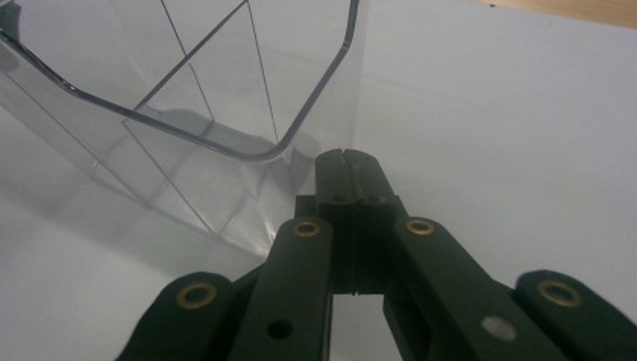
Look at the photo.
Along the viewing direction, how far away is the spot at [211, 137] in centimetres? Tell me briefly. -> Its depth is about 18.2 cm.
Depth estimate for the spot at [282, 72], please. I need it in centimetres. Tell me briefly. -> Roughly 21.0 cm.
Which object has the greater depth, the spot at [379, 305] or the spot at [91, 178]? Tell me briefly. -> I'd go with the spot at [91, 178].
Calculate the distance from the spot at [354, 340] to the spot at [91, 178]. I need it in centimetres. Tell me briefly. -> Approximately 15.1 cm.
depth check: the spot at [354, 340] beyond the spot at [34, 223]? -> No
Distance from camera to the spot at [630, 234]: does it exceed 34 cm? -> No
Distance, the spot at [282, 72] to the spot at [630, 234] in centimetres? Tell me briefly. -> My estimate is 19.8 cm.
